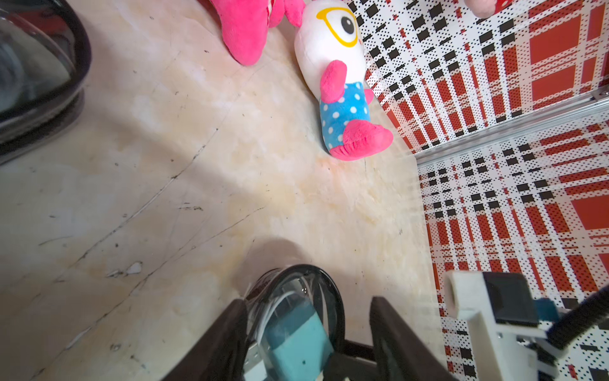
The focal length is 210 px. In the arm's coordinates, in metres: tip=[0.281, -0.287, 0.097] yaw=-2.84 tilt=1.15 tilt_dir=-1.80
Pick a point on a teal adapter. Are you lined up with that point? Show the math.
Teal adapter: pixel (297, 340)
Spot straight below the gripper: (212, 304)
Offset right in the image ≈ 0.045 m
Offset up in the image ≈ -0.021 m
Image right, in the arm's axes = (cos(yaw), sin(yaw)) = (cos(-2.84), sin(-2.84)) = (-0.955, -0.297)
Image up, in the arm's axes = (-sin(yaw), cos(yaw)) = (0.297, -0.955)
Move = offset right × image right + offset up × image up = 0.045 × (-0.955, -0.297) + (-0.021) × (0.297, -0.955) = (-0.049, 0.007) m
Target = tip + move = (0.281, -0.287) + (-0.049, 0.007) = (0.232, -0.280) m
Length of the move = √((-0.049)² + 0.007²) = 0.049 m
Lined up (within 0.02 m)? 0.049 ≥ 0.02, so no
